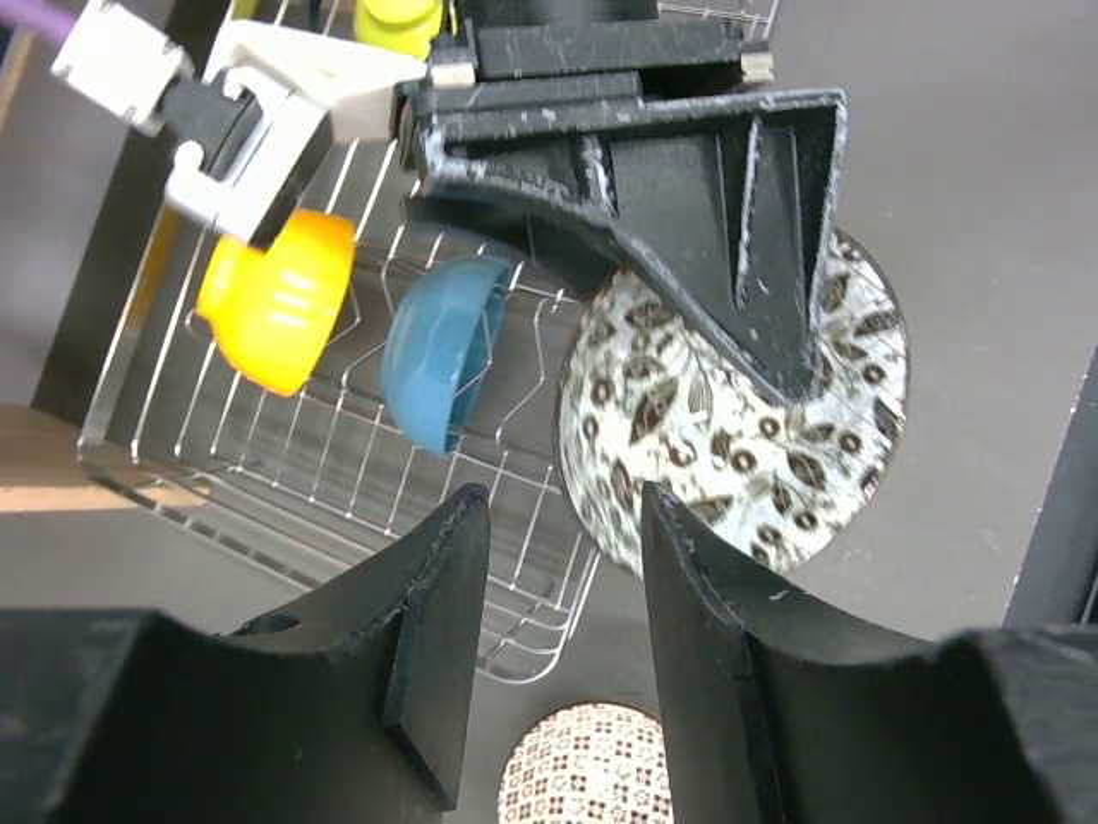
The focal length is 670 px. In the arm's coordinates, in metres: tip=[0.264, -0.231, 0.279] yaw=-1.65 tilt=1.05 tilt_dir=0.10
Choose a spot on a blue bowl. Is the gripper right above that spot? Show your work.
Blue bowl: at (438, 352)
Spot straight below the gripper: (699, 510)
Gap right in the picture ≈ -0.115 m
Gap up in the picture ≈ 0.078 m
Picture right, in the arm's axes = (cos(yaw), sin(yaw)) = (cos(-1.65), sin(-1.65)) = (-0.079, -0.997)
Picture up, in the arm's axes = (-sin(yaw), cos(yaw)) = (0.997, -0.079)
Move = gap right · picture right + gap up · picture up = -0.115 · (-0.079, -0.997) + 0.078 · (0.997, -0.079) = (0.087, 0.108) m
Target = tip + move = (0.264, -0.231) + (0.087, 0.108) = (0.351, -0.123) m
Distance to move = √(0.087² + 0.108²) = 0.139 m
Lined up (within 0.02 m)? 0.139 ≥ 0.02, so no
